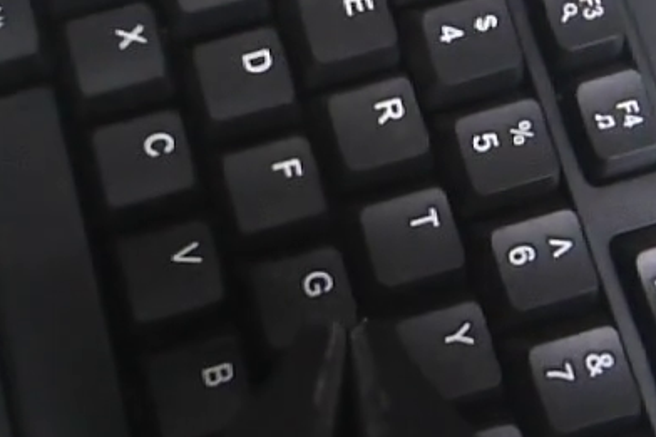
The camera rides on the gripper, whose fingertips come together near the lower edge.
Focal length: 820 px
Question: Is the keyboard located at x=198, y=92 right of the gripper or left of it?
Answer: left

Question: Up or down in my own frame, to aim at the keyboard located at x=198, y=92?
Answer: up

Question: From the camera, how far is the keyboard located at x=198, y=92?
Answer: 5.3 inches

